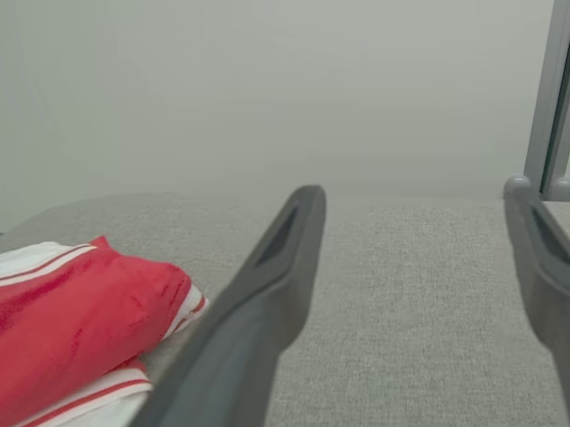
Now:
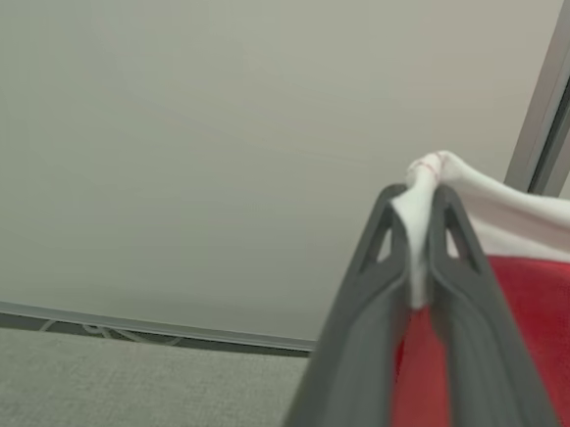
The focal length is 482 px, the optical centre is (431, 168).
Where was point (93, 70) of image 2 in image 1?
[221, 40]
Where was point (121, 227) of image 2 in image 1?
[244, 160]
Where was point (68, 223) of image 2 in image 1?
[206, 162]
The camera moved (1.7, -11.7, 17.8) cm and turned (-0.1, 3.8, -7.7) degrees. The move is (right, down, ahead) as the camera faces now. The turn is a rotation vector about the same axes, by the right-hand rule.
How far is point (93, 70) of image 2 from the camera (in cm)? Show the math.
Same point in image 1: (221, 40)
Lens distortion: too large to triangulate
Depth by eye ≈ 43.5 cm
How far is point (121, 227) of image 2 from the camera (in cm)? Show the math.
Same point in image 1: (244, 160)
Lens distortion: small
With the camera's turn undone = (244, 160) rotated by (0.1, -3.8, 7.7) degrees = (209, 131)
Parallax in y = 131 − 227 = -96 px
Pixels from centre = 131 − 168 = -37 px
Depth = (focal length × move down − pixels from centre × move ahead) ÷ parallax = (482 × (-11.7) − (-37) × 17.8) ÷ (-96) = (-5639.4 − (-658.6)) ÷ (-96) = -4980.8 ÷ (-96) = 51.9 cm
